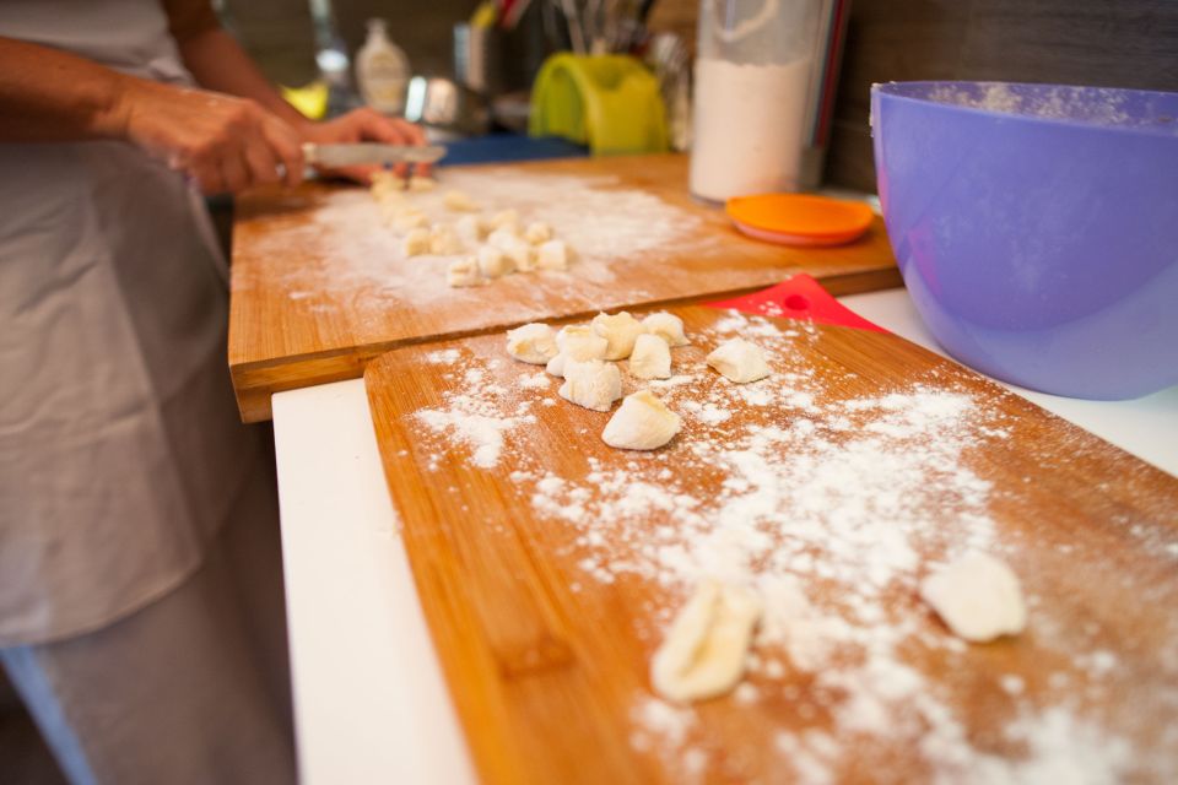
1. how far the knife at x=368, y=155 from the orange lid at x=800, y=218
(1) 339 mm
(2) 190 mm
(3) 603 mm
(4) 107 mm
1
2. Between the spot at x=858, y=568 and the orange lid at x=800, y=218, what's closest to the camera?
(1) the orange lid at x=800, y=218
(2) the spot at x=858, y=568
2
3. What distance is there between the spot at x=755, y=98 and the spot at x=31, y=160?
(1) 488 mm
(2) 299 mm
1
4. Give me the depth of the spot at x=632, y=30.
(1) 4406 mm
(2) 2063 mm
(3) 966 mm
3
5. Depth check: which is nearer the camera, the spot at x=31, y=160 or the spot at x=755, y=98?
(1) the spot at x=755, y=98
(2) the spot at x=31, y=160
2
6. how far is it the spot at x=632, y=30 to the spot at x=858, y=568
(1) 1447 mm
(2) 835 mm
2
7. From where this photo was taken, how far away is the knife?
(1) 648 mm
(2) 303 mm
1
